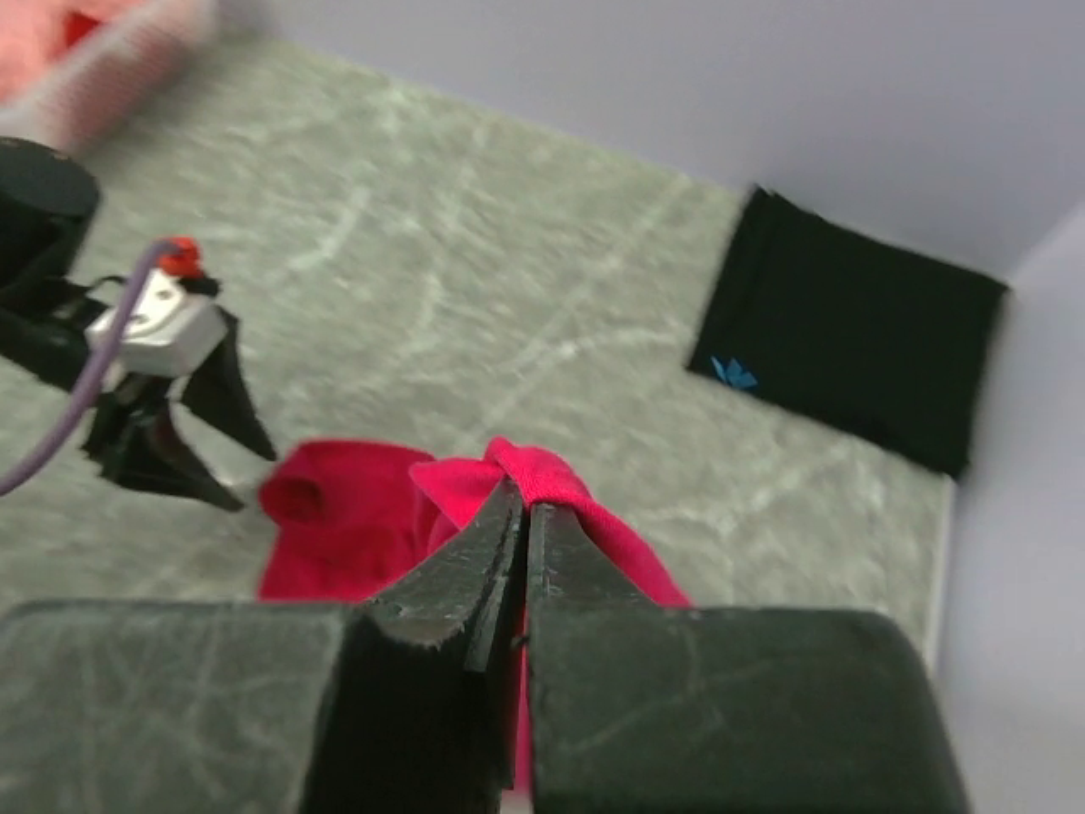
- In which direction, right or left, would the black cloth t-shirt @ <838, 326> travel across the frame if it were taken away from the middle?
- Right
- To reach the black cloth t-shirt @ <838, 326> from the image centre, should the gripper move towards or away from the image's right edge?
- Towards
